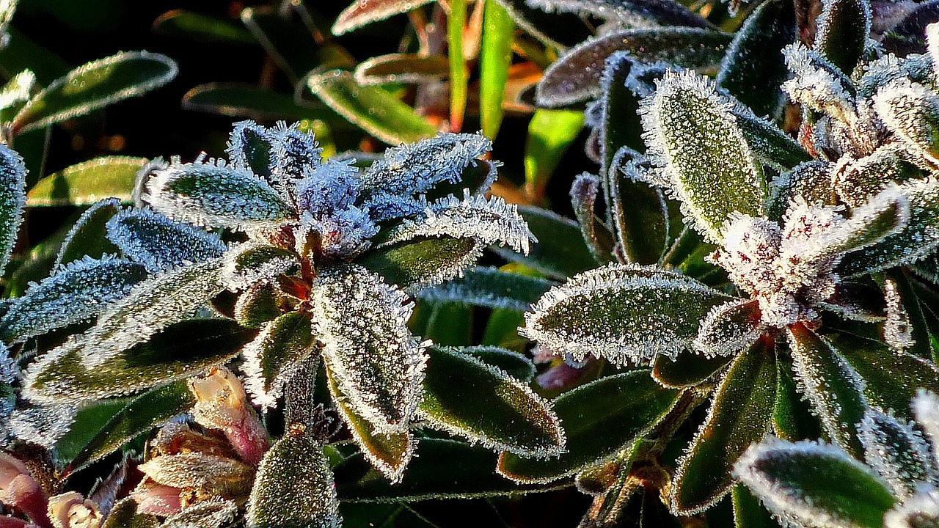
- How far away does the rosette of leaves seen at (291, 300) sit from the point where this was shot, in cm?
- 20.9 cm.
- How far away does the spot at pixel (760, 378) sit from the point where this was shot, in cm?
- 20.9 cm.
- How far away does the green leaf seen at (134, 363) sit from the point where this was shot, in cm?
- 20.1 cm.
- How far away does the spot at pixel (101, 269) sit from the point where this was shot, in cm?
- 22.3 cm.
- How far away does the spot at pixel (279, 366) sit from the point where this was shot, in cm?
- 19.4 cm.
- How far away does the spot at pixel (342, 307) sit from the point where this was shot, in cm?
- 19.3 cm.
